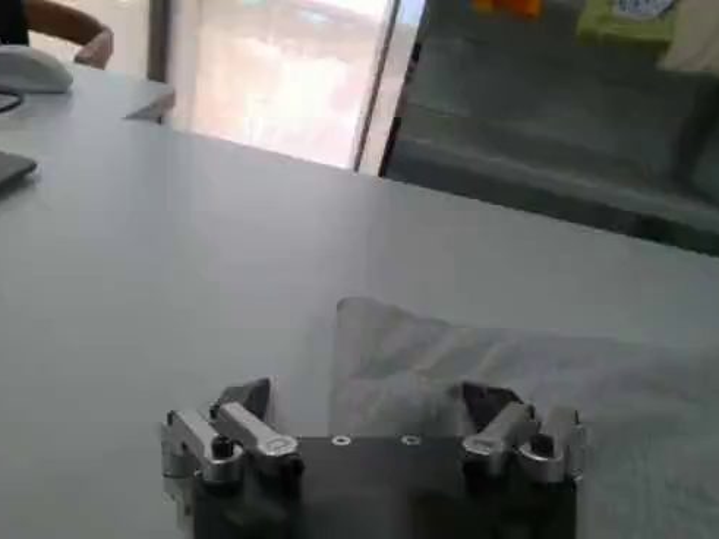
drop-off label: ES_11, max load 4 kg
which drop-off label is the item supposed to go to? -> It should go to ES_11.
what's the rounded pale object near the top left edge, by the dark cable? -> It looks like a computer mouse.
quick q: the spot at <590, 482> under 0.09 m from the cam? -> no
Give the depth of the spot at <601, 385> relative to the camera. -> around 0.289 m
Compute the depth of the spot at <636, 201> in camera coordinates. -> around 1.157 m
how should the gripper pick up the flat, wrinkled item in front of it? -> pinch an edge or corner, lift slowly
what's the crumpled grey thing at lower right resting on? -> the white tabletop
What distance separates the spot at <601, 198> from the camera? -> around 1.148 m
